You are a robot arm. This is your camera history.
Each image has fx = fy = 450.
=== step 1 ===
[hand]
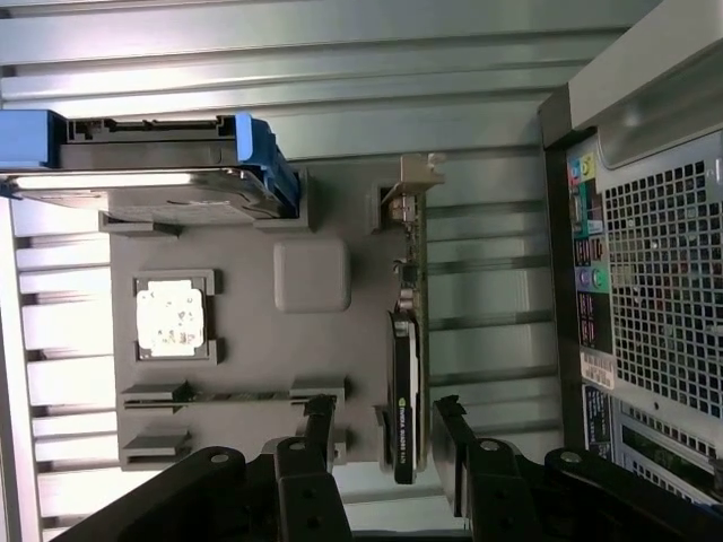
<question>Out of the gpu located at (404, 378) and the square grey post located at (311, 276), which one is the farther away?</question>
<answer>the gpu</answer>
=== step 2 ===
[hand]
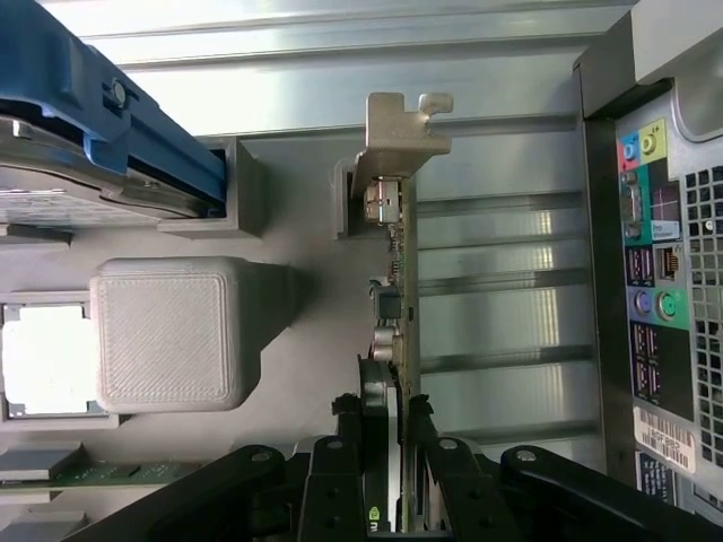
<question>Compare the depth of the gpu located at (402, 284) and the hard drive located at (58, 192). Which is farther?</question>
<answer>the gpu</answer>
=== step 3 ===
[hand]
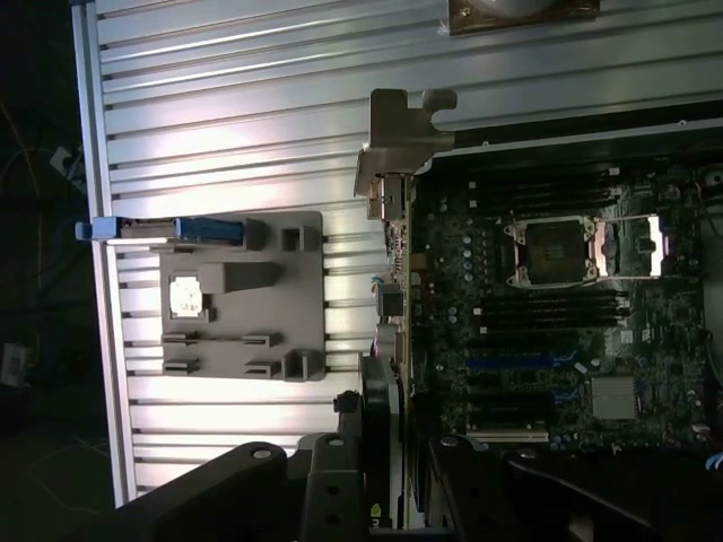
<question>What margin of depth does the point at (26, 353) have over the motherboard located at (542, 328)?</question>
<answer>approx. 115.6 centimeters</answer>
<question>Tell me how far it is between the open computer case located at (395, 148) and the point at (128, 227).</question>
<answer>approx. 37.0 centimeters</answer>
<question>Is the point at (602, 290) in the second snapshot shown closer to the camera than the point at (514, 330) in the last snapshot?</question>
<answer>yep</answer>
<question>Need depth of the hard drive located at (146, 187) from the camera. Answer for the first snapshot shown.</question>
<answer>approx. 16.5 centimeters</answer>
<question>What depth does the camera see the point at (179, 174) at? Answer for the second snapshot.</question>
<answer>approx. 13.5 centimeters</answer>
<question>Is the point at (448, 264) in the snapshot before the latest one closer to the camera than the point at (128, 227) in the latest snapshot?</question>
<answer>yep</answer>
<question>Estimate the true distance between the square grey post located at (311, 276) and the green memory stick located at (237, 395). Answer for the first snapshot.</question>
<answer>approx. 16.7 centimeters</answer>
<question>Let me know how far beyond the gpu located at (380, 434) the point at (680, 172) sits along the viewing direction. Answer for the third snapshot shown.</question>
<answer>approx. 31.6 centimeters</answer>
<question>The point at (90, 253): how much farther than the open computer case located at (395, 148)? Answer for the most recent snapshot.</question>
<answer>approx. 142.3 centimeters</answer>
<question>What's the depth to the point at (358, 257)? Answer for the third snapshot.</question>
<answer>approx. 53.5 centimeters</answer>
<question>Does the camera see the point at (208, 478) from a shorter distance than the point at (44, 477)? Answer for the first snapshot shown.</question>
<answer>yep</answer>
